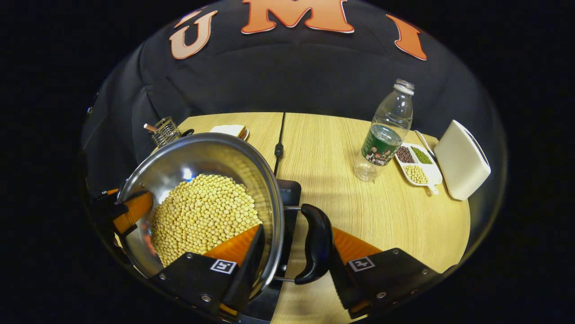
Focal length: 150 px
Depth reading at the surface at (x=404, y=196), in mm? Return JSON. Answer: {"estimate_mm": 248}
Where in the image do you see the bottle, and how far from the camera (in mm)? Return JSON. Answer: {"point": [386, 131], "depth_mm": 183}
